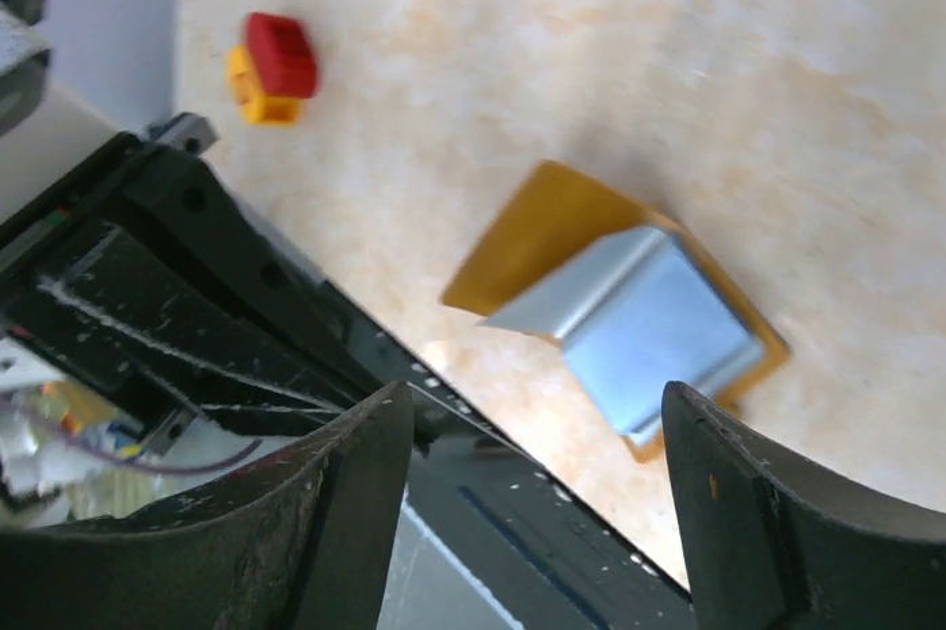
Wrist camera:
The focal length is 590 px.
**Question:** Estimate how much forward motion is left before the fingertips come level with the holder at (548, 217). In m, please.
**Answer:** 0.127

**Question:** Give the horizontal offset in the image from the fingertips to the holder at (548, 217). In m, please. Use signs: + is right.
**Answer:** 0.002

